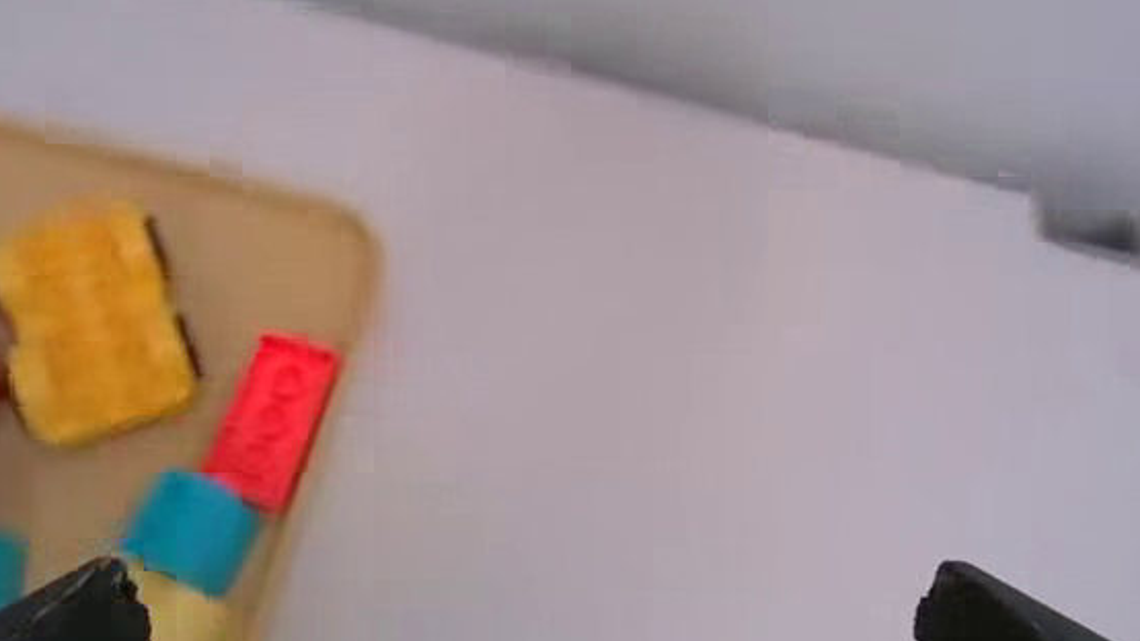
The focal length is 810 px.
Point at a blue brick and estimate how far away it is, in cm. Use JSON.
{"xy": [194, 526], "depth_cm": 26.9}
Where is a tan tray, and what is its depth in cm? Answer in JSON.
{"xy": [364, 255], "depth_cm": 36.3}
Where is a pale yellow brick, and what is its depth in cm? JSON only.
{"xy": [181, 639], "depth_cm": 26.6}
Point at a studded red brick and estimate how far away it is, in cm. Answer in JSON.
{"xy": [276, 416], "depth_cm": 30.9}
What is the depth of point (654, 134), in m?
0.43
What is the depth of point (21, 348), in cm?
29.5
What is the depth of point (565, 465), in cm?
32.6
